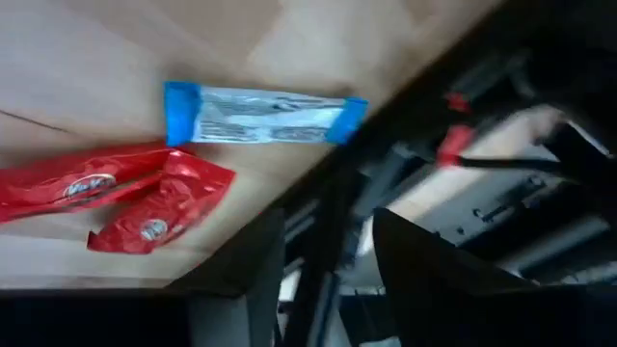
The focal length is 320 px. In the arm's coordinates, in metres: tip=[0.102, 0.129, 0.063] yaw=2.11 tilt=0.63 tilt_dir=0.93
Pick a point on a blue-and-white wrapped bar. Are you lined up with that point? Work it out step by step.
Blue-and-white wrapped bar: at (262, 114)
Spot straight below the gripper: (290, 98)
Error right in the picture ≈ -0.015 m
Error up in the picture ≈ -0.006 m
Picture right, in the arm's axes = (cos(yaw), sin(yaw)) = (cos(2.11), sin(2.11)) = (-0.513, 0.858)
Picture up, in the arm's axes = (-sin(yaw), cos(yaw)) = (-0.858, -0.513)
Move = error right × picture right + error up × picture up = -0.015 × (-0.513, 0.858) + (-0.006) × (-0.858, -0.513) = (0.013, -0.010) m
New position = tip + move = (0.102, 0.129) + (0.013, -0.010) = (0.115, 0.119) m
Distance to move = √(0.013² + (-0.010)²) = 0.016 m
Lined up (within 0.02 m)? 0.016 < 0.02, so yes
